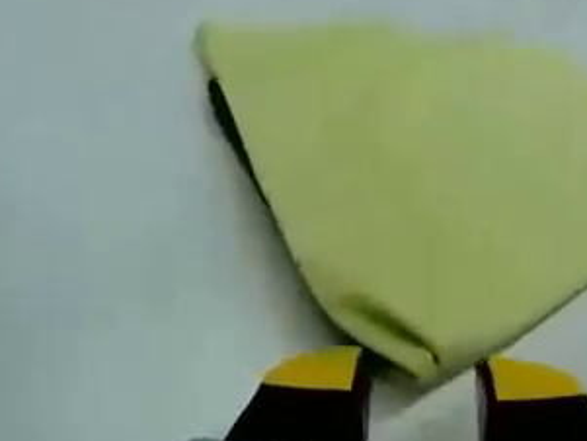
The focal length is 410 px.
Using depth, how far is the spot at pixel 550,242 from the yellow garment at 431,184? Use inches. Reply in plain English.
Answer:
approx 2.6 in
I need to know which is nearer the camera, the spot at pixel 550,242 or the spot at pixel 400,426. Reply in plain English.
Answer:
The spot at pixel 400,426 is in front.
Depth to the spot at pixel 131,40, please. Use inches. Reply in plain English.
Answer:
It's about 8.6 in away.
Find which of the spot at pixel 431,387 and the yellow garment at 431,184 lies farther from the camera. Reply in plain English.
Answer:
The yellow garment at 431,184, I'd say.
Please compute the straight-line distance between the spot at pixel 400,426 and the spot at pixel 215,12. Use inches. Reply in plain English.
Answer:
approx 10.1 in
Range to the spot at pixel 521,237? Use inches. Reply in plain English.
Answer:
6.7 in or so.
